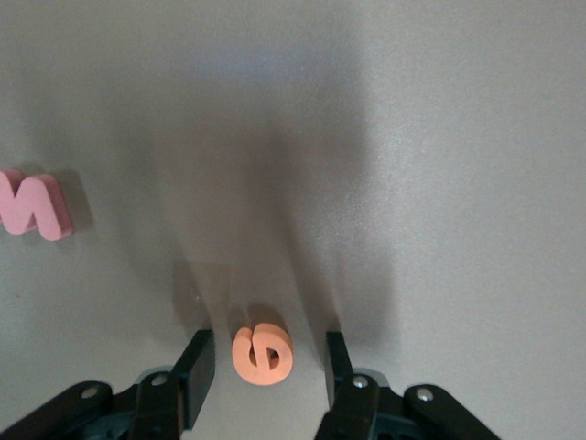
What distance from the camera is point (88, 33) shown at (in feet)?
0.422

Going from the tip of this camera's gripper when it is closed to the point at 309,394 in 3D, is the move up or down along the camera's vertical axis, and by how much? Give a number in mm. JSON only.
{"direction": "down", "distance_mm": 19}

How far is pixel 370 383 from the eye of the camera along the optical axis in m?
0.113

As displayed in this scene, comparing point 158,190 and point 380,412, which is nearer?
point 380,412

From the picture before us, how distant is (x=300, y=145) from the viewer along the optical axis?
13.7cm

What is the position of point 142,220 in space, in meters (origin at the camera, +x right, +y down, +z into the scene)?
(-0.062, 0.000, 0.144)

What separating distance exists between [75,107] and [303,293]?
116mm

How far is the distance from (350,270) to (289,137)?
0.059 meters

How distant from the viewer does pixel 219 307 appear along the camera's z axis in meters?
0.152

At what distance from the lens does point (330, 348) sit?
140 millimetres

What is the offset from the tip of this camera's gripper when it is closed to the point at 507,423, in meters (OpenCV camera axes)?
(0.110, 0.035, 0.000)

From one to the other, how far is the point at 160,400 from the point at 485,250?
132mm

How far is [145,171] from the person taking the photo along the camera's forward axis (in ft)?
0.457

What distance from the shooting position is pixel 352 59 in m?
0.130

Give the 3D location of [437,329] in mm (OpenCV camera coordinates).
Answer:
(62, 47, 154)

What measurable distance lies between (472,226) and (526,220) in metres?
0.022

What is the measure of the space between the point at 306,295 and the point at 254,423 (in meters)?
0.069

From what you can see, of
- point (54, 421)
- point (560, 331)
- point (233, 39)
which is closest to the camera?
point (54, 421)

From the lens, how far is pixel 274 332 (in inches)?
5.85

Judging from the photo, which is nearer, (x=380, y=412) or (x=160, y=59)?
(x=380, y=412)

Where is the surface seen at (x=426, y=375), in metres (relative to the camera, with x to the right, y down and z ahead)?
(0.059, 0.069, 0.158)

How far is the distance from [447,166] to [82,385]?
149mm

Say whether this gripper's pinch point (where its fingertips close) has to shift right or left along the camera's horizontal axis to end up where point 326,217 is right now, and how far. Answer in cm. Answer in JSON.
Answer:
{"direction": "right", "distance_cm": 2.3}

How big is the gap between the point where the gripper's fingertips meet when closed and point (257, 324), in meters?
0.019

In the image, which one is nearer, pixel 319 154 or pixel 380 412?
pixel 380 412

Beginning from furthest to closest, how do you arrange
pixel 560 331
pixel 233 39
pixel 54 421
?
pixel 560 331 > pixel 233 39 > pixel 54 421

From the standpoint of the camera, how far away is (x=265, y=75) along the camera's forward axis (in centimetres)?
13.1
